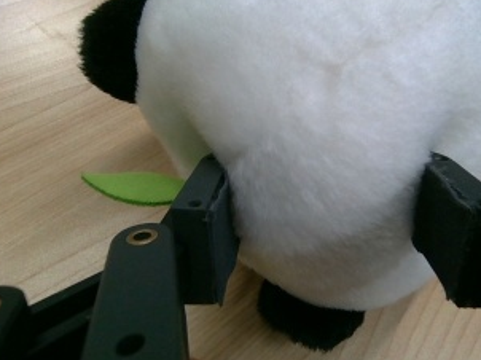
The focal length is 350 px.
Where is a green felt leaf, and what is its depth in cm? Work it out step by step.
Location: (132, 188)
Edges: (132, 172), (132, 203)
Size in the image = 203 - 172 = 31 px
Real size ≈ 1.4 cm
Distance = focal length · real size / size in the image = 350 · 1.4 / 31 = 15.8 cm
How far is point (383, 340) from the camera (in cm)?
14.2
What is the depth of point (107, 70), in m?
0.101
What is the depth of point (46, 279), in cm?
12.1
